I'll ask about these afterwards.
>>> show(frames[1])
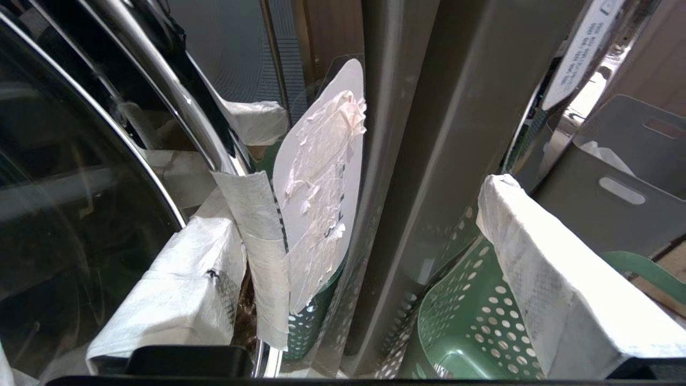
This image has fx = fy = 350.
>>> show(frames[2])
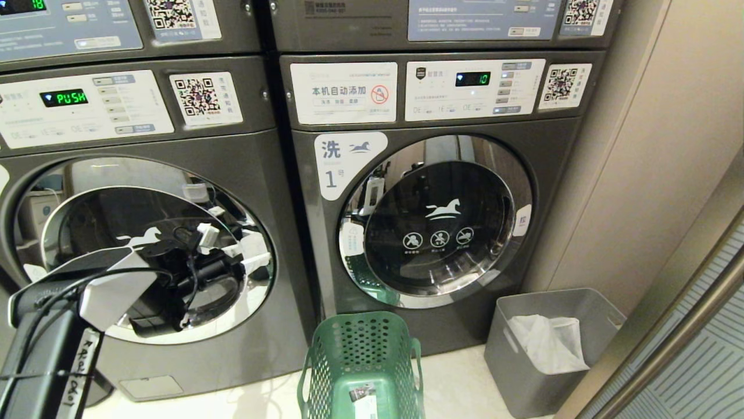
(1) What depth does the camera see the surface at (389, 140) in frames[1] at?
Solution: I'd estimate 10.5 inches.
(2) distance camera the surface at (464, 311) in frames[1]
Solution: Its depth is about 20.4 inches.
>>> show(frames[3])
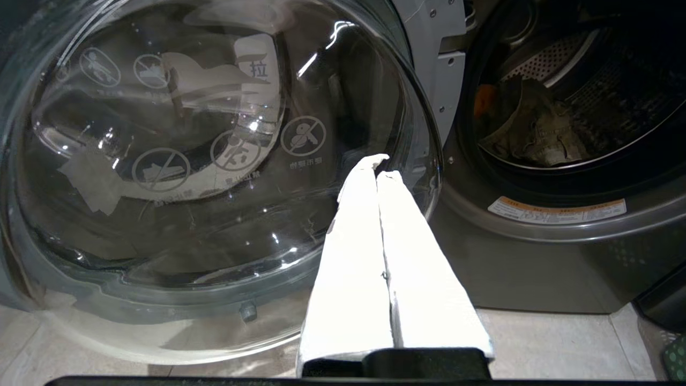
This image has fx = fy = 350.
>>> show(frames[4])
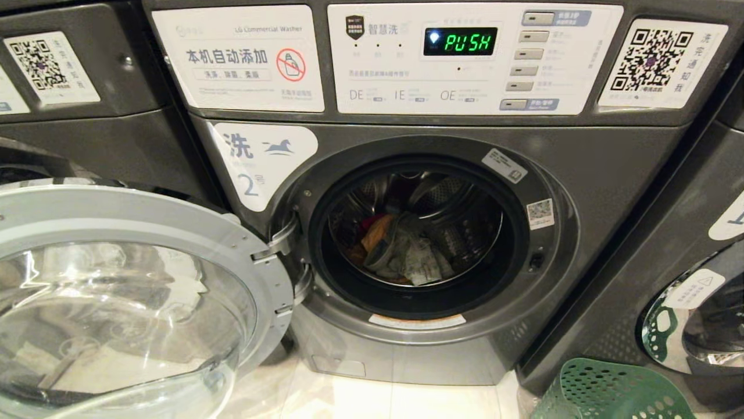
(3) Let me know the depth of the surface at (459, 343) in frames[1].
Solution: It's roughly 21.7 inches from the lens.
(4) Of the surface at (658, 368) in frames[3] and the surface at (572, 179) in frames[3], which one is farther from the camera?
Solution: The surface at (658, 368) in frames[3] is further.
